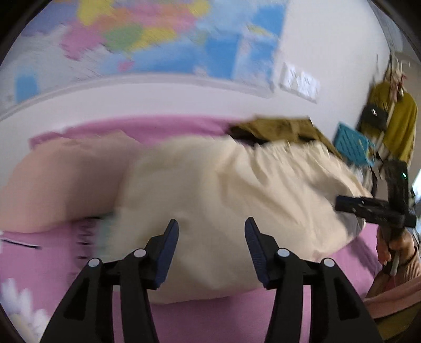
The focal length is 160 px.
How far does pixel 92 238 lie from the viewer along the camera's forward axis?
0.498 ft

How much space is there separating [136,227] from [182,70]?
1.191 feet

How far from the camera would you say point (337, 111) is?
0.60 meters

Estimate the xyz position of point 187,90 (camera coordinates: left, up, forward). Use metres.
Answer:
(0.059, 0.231, 0.359)

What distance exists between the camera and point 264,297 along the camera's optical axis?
0.14m

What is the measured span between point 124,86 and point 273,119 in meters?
0.44

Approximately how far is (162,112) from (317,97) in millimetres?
622

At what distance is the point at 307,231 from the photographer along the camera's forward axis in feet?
0.52

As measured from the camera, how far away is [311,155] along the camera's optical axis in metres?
0.32

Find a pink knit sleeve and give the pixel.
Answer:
(411, 269)

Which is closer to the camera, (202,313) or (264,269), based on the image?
(264,269)

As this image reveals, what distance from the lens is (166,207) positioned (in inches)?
6.17

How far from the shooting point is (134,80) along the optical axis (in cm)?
29.2

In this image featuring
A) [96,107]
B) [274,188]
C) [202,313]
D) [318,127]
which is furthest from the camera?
[318,127]

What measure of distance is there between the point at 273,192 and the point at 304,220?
56mm

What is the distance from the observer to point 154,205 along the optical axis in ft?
0.51

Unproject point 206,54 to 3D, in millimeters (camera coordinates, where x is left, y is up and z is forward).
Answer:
(10, 315, 309)

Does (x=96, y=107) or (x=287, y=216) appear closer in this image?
(x=287, y=216)
